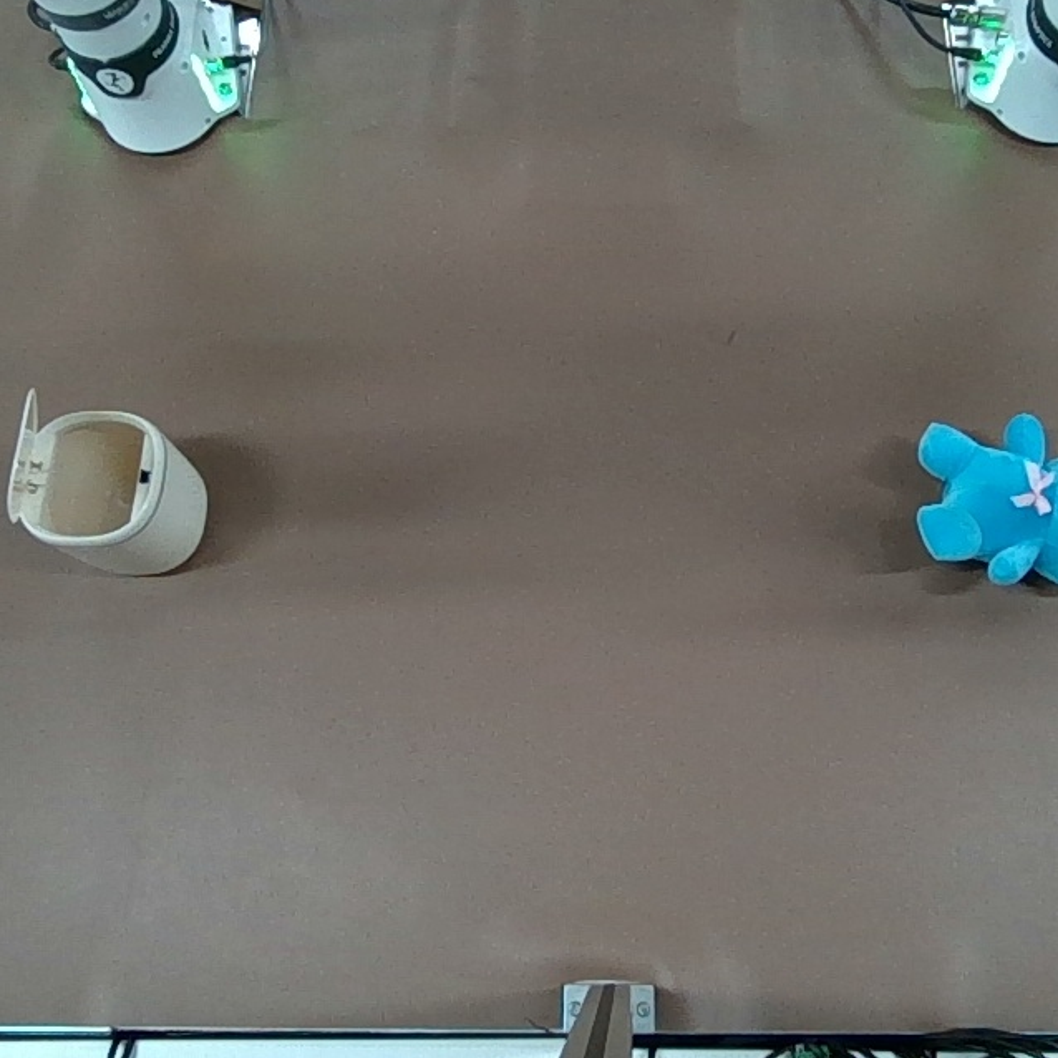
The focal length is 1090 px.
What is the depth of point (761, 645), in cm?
107.1
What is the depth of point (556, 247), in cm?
123.5
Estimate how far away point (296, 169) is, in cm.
128.2
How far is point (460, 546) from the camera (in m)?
1.12
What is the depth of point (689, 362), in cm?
118.7
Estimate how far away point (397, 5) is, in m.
1.36
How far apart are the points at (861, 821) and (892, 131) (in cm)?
78.2
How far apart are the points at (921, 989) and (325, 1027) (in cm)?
52.6
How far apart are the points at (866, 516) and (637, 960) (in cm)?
47.9
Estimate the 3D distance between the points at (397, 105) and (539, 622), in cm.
66.1
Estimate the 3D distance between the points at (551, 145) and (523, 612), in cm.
55.7
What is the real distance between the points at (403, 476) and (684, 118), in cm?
53.9
